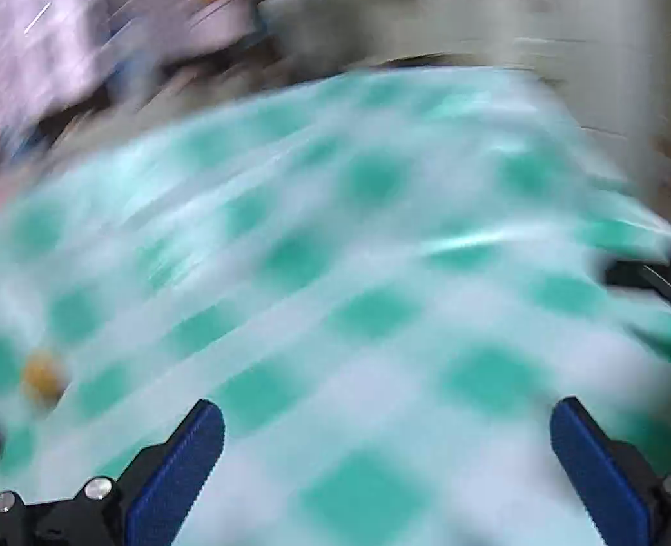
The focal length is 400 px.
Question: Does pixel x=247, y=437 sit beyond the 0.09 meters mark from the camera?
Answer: Yes.

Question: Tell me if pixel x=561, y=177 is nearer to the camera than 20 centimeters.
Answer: No.

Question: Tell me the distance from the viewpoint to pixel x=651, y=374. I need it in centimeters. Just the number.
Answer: 17.8

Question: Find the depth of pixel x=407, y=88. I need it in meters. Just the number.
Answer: 0.408

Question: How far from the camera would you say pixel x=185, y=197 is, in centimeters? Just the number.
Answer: 43.5

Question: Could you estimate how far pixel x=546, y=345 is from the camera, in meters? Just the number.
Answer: 0.224

